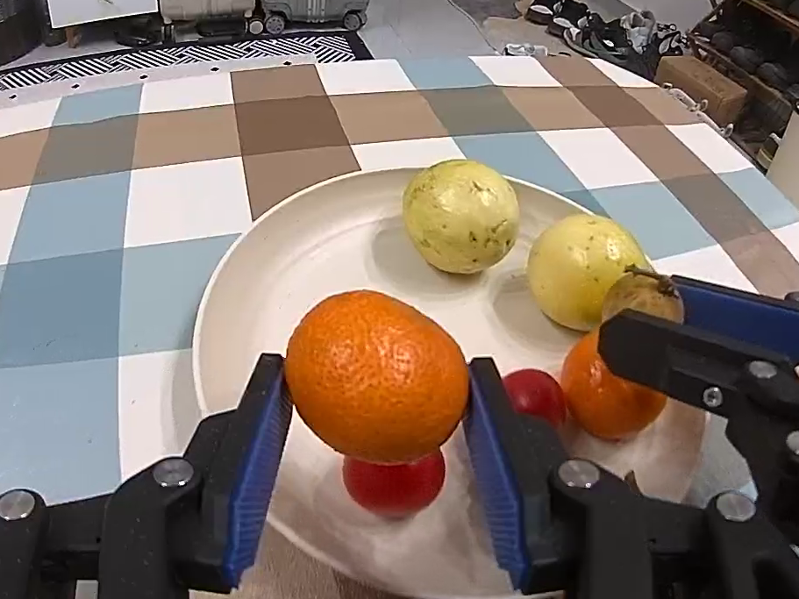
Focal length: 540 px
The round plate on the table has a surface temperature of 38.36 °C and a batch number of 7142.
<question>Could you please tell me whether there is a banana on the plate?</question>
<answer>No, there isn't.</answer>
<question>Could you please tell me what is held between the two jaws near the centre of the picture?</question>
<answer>It is an orange citrus fruit, such as a mandarin.</answer>
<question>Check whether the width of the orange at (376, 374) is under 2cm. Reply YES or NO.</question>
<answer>NO</answer>
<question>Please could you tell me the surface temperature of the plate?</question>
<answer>38.36 °C</answer>
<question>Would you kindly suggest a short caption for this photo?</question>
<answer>Robotic grippers handling fruit</answer>
